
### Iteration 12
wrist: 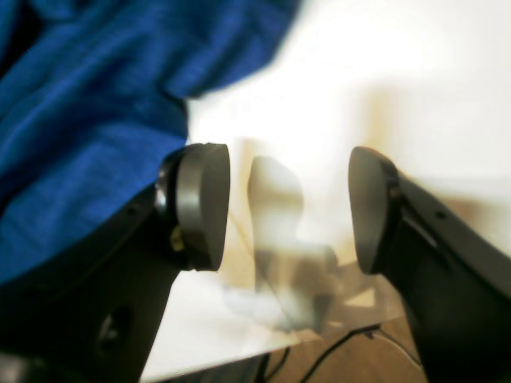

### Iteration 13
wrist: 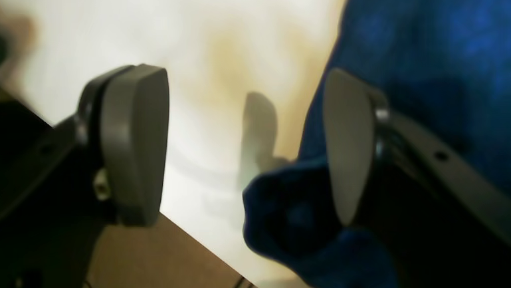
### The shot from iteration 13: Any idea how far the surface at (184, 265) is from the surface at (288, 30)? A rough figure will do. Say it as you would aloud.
fifty-seven inches

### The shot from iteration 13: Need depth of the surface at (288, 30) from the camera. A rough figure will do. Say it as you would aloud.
eight inches

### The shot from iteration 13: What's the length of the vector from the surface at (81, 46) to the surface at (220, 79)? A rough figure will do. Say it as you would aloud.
six inches

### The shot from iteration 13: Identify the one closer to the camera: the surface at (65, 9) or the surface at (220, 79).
the surface at (220, 79)

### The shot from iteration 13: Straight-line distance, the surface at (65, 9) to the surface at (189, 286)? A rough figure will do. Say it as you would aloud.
fifty-six inches

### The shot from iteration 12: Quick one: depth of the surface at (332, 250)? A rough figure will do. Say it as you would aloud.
five inches

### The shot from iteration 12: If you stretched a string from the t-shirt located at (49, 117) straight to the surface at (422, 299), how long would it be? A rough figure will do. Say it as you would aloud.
seven inches

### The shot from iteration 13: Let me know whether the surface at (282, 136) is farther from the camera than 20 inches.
nope

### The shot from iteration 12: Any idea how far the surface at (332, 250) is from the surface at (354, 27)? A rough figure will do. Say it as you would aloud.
four inches

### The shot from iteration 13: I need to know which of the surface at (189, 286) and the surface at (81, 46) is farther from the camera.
the surface at (189, 286)

